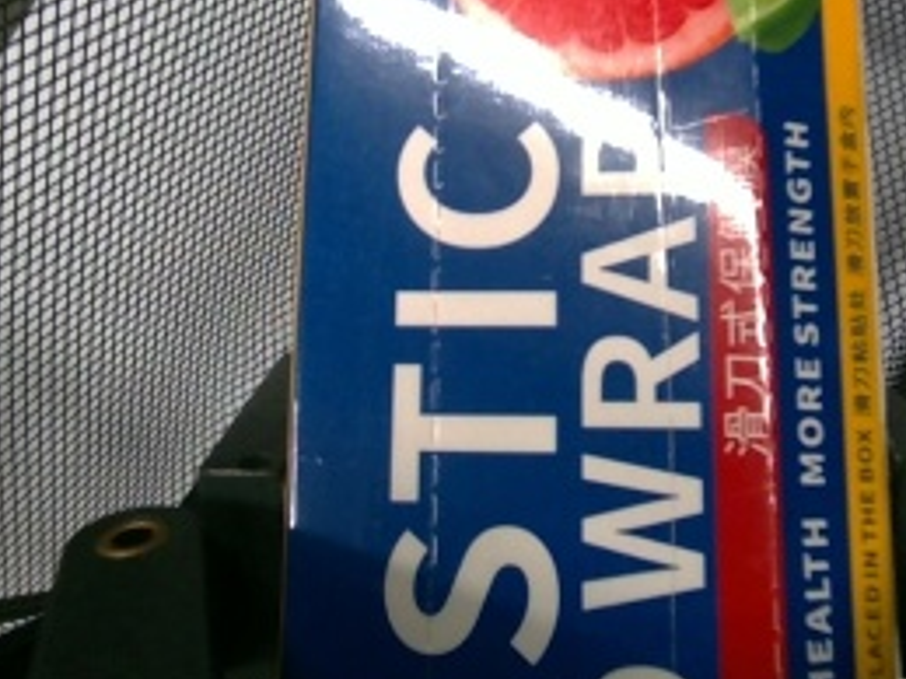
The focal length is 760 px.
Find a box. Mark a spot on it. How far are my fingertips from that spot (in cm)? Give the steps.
Where the fingertips would meet: pixel (552, 379), depth ≈ 11.2 cm
Box: pixel (575, 351), depth ≈ 5.7 cm
Forward = object depth - fingertip depth = 5.7 - 11.2 = -5.5 cm
Right of the fingertips ≈ -0.3 cm
Down from the fingertips ≈ -0.5 cm
Total distance = √(forward² + right² + down²) = √((-5.5)² + (-0.3)² + (-0.5)²) = 5.5 cm
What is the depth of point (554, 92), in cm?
6.0
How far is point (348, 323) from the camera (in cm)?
5.8
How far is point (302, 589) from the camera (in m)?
0.06
